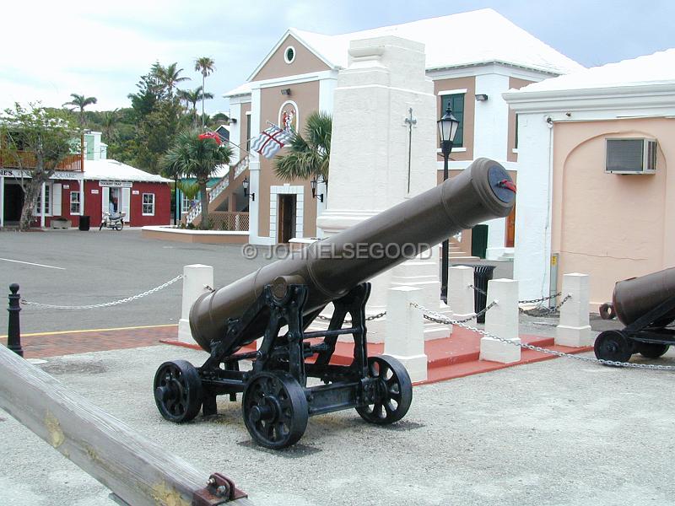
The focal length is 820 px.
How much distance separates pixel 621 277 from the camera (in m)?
14.6

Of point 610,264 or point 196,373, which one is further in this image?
point 610,264

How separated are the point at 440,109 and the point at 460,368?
23.5 m

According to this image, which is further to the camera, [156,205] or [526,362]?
[156,205]

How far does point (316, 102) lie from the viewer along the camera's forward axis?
34281mm

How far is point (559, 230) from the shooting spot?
1540 centimetres

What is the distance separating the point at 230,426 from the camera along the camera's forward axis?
6699 millimetres

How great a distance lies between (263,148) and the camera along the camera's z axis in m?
31.8

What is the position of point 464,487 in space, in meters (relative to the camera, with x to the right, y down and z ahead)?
(0.82, 1.52, 5.29)

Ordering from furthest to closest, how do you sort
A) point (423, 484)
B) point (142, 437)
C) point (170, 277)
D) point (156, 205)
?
1. point (156, 205)
2. point (170, 277)
3. point (423, 484)
4. point (142, 437)

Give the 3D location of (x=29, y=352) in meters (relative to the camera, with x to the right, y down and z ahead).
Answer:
(-3.70, 1.19, 9.82)

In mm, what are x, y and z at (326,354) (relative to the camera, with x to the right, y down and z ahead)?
(-88, 850, 6824)

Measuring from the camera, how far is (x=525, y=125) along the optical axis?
51.8 feet

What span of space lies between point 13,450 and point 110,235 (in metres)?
34.8

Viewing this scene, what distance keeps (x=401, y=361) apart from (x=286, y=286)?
259cm

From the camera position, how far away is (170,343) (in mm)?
10828

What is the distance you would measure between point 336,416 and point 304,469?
155 cm

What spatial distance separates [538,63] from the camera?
3103cm

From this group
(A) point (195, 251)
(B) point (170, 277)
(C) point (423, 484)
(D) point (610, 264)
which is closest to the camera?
(C) point (423, 484)

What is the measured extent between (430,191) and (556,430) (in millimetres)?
2572

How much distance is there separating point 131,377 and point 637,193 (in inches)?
384

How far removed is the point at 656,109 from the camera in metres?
14.2
